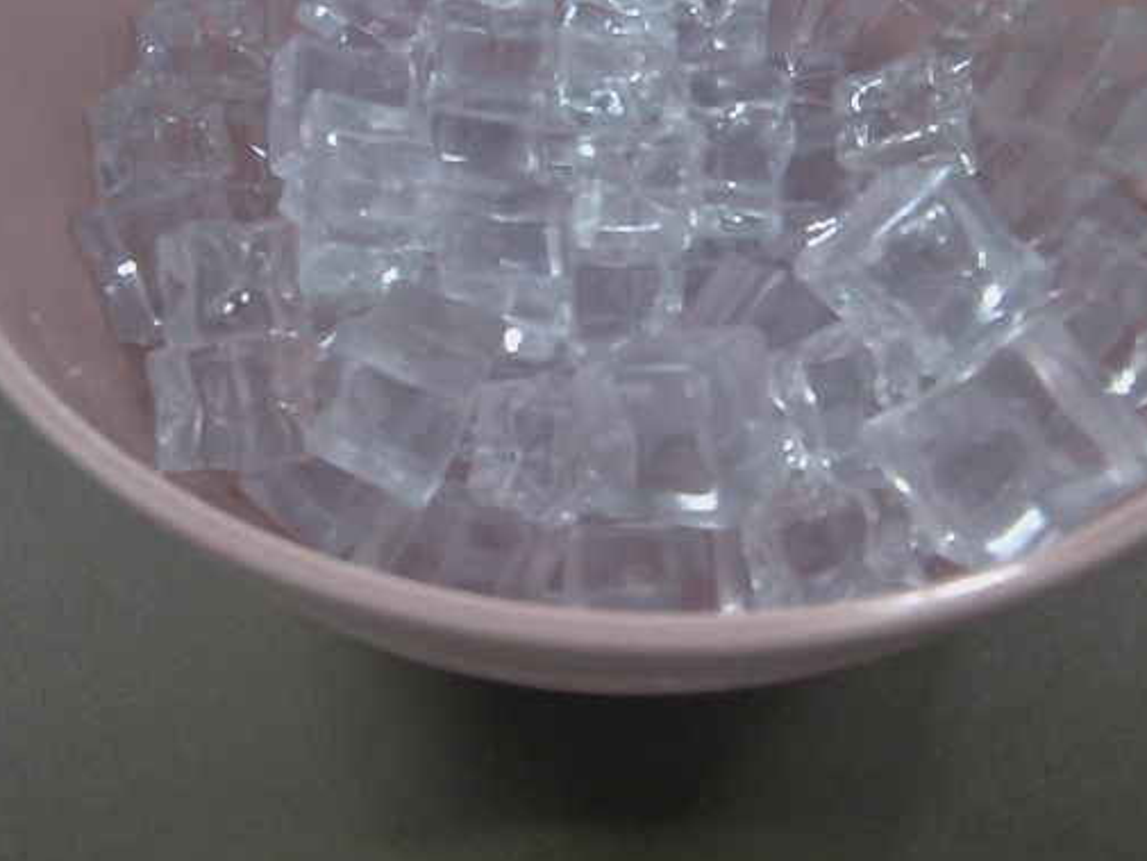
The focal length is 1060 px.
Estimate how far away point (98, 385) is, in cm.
15.5
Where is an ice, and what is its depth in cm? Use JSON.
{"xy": [1014, 450], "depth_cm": 13.2}
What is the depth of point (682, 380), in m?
0.151
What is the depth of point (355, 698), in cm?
18.9
